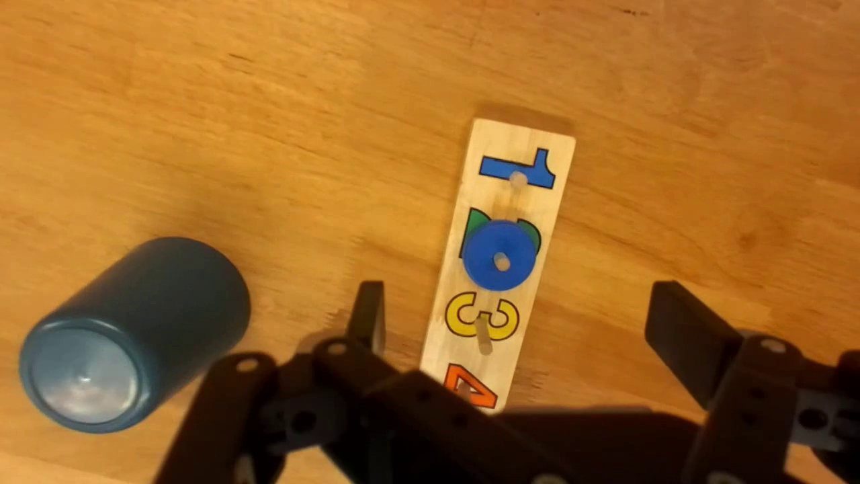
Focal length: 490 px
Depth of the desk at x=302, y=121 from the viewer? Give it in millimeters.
Depth: 259 millimeters.
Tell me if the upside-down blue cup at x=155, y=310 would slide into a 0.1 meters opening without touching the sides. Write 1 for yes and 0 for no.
1
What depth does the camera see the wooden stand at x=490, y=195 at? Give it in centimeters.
Somewhere near 26.4 centimeters.
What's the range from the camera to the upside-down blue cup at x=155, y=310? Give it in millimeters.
Close to 213 millimeters.
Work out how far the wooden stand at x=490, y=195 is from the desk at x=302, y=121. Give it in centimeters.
approx 10.7 centimeters
